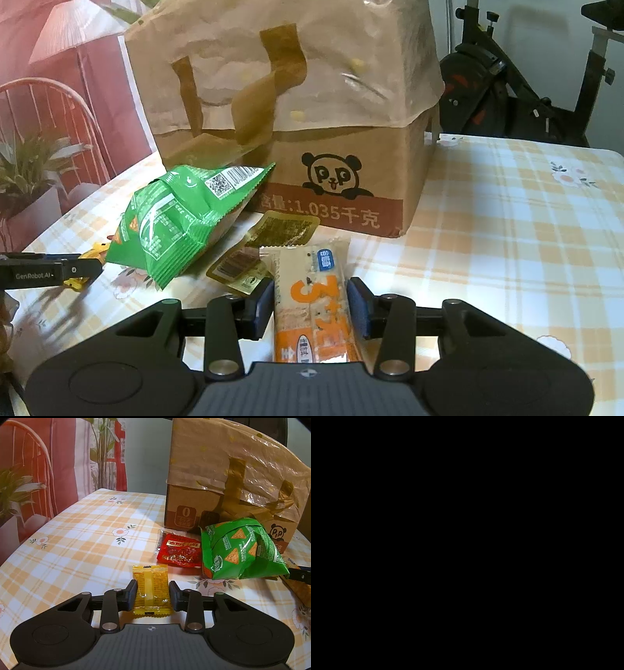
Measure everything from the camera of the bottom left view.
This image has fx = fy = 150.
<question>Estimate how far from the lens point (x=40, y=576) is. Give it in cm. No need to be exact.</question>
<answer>Estimated at 17 centimetres.</answer>
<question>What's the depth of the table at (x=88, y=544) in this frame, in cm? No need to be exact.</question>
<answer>Approximately 23 centimetres.</answer>
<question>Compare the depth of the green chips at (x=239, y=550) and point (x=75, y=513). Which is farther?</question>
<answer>Point (x=75, y=513) sits farther back.</answer>
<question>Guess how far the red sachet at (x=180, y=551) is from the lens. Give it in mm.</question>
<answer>About 210 millimetres from the camera.</answer>
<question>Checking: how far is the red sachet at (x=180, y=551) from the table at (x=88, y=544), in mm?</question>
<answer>That's roughly 152 millimetres.</answer>
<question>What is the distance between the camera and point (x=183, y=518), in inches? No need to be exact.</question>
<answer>Estimated at 10 inches.</answer>
